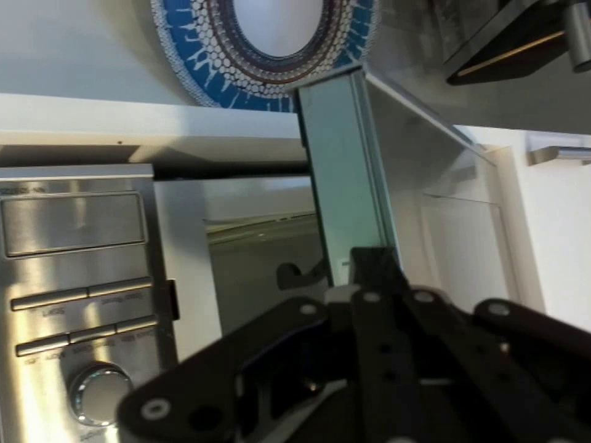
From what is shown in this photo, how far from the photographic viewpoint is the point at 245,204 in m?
0.316

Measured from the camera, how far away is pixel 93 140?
0.242 m

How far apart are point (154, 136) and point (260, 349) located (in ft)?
0.612

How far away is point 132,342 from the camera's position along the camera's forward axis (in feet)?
0.770

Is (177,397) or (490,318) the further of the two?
(490,318)

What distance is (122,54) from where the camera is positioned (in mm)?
667

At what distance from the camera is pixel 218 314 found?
0.293 meters

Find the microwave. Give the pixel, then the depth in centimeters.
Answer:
[135,271], 24.3 centimeters

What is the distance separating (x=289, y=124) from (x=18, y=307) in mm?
198

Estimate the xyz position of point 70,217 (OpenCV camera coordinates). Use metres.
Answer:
(-0.116, -0.002, 0.230)

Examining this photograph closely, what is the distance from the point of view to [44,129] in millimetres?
220

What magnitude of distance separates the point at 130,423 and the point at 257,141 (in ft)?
0.796

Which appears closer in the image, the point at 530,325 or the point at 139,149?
the point at 530,325

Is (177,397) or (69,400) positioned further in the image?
(69,400)

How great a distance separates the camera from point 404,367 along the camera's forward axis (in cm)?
9.1

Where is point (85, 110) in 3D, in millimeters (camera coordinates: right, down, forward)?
(-110, -58, 234)

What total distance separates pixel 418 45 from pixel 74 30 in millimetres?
833

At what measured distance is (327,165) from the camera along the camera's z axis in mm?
171
